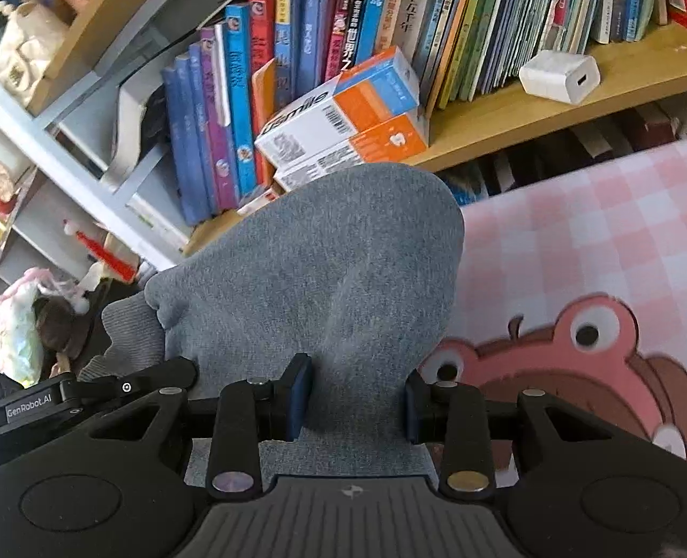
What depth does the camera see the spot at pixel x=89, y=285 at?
643 millimetres
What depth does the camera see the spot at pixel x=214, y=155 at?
420 millimetres
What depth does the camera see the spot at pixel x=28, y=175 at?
434 millimetres
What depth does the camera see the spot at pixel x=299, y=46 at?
311 millimetres
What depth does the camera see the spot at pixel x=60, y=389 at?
145 millimetres
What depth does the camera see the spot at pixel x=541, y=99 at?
258 millimetres
